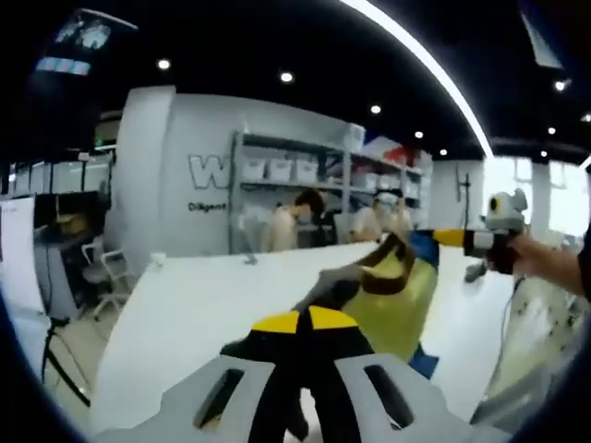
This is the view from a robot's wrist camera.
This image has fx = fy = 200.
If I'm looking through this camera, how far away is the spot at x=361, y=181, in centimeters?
309.8 cm

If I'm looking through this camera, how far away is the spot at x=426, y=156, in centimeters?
424.9 cm

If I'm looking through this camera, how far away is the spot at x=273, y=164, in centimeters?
230.9 cm

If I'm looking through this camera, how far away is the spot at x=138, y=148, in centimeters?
168.3 cm

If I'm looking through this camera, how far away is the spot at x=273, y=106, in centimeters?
275.8 cm

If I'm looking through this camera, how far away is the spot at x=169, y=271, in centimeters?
73.4 cm

